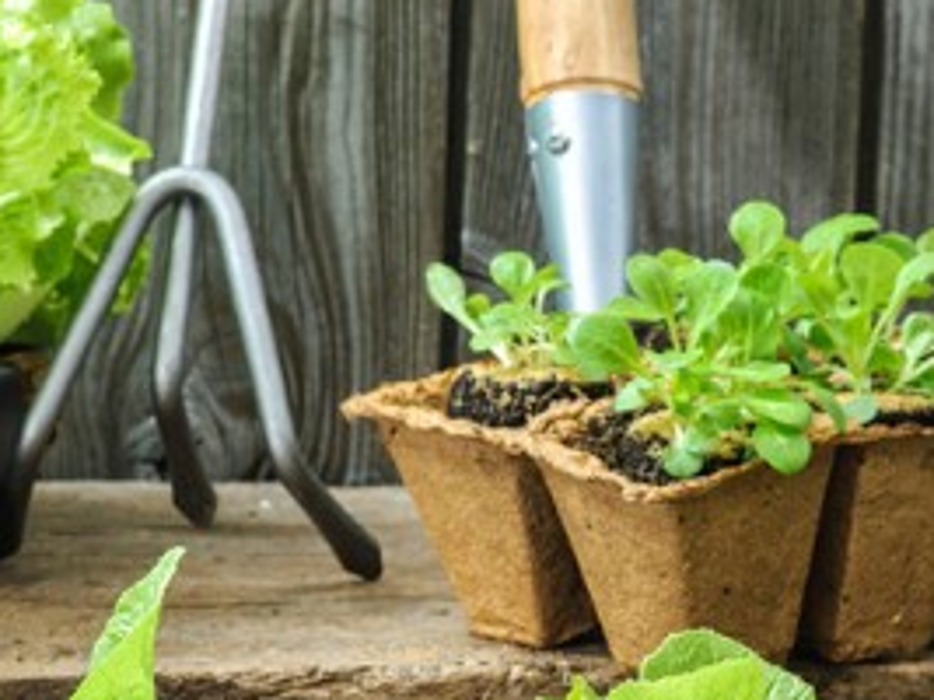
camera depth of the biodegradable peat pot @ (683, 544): 111.6 cm.
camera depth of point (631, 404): 113.7 cm.
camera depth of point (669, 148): 142.5 cm.
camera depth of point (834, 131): 143.0 cm.
